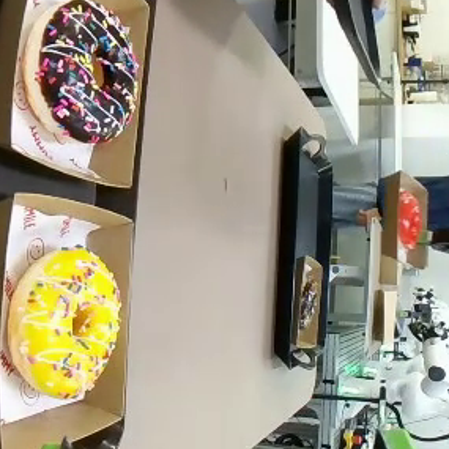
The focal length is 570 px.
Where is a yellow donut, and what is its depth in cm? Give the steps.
Position in the image: (65, 300)
Edge pixels: (64, 249), (64, 397)
Size in the image = 397 - 249 = 148 px
True size ≈ 9.0 cm
Depth = focal length × true size / size in the image = 570 × 9.0 / 148 = 34.7 cm
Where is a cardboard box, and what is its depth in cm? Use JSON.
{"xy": [391, 218], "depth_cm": 83.4}
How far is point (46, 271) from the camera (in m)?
0.32
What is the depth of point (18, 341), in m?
0.30
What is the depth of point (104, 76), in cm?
34.1
